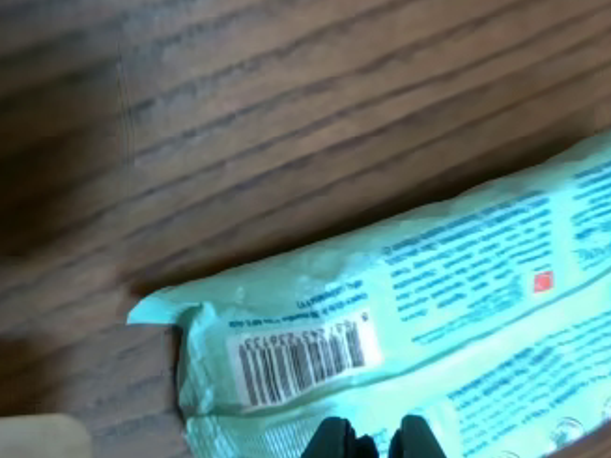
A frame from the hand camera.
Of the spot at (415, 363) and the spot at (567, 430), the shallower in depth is the spot at (415, 363).
